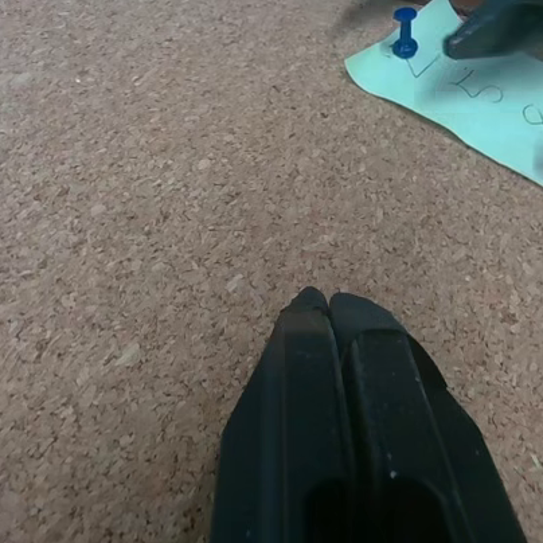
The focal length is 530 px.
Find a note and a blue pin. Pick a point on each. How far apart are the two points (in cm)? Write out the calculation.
Note: pixel (510, 105), depth ≈ 14.7 cm
Blue pin: pixel (406, 47), depth ≈ 15.7 cm
Difference in the image plane ≈ 3.3 cm
Depth difference = 15.7 - 14.7 = 1.0 cm
Distance = √(difference in the image plane² + depth difference²) = √(3.3² + 1.0²) = 3.4 cm
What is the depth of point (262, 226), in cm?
11.9
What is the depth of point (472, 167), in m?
0.133
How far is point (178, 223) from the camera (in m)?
0.119
